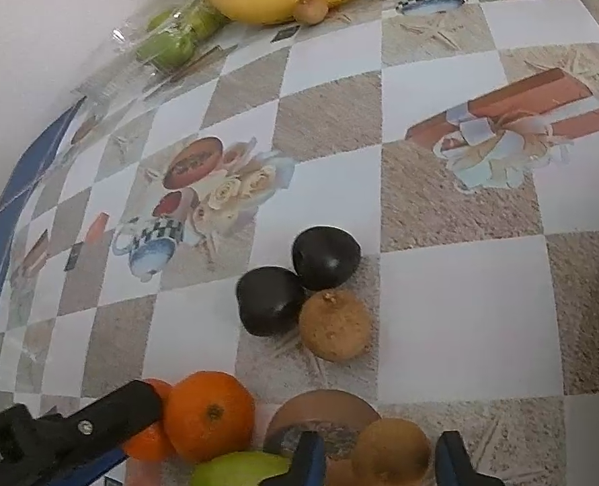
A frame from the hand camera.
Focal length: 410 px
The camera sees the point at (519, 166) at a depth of 15.4cm.
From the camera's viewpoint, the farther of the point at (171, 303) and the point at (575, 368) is the point at (171, 303).
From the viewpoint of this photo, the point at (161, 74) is 40.6cm away.
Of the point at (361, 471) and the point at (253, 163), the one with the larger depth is the point at (253, 163).
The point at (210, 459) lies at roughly 13.3cm from the camera.
